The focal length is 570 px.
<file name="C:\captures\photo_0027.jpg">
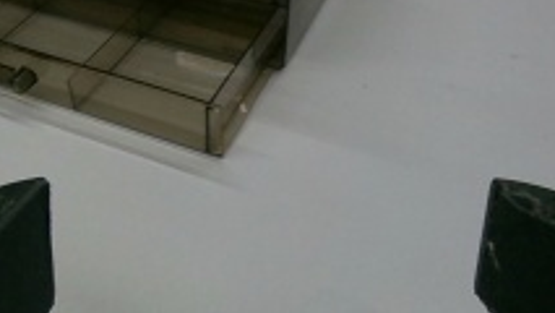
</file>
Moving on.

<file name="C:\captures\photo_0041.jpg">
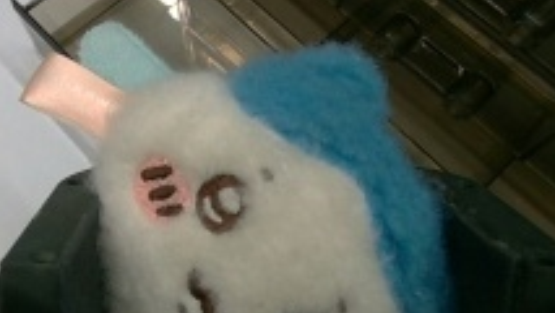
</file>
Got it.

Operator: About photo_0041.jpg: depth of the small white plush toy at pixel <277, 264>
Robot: 63 millimeters
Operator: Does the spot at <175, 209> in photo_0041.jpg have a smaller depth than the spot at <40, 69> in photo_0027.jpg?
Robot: yes
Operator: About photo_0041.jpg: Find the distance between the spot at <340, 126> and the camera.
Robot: 70 millimeters
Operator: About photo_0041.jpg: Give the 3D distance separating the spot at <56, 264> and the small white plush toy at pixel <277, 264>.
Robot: 24 millimeters
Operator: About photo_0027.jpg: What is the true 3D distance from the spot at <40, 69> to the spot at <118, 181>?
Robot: 69 millimeters
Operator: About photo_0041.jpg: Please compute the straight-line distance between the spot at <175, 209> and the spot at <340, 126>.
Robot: 22 millimeters
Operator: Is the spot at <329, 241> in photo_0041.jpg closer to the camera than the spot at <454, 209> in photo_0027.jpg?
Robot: yes
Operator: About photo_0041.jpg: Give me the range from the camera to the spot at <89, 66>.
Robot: 95 millimeters
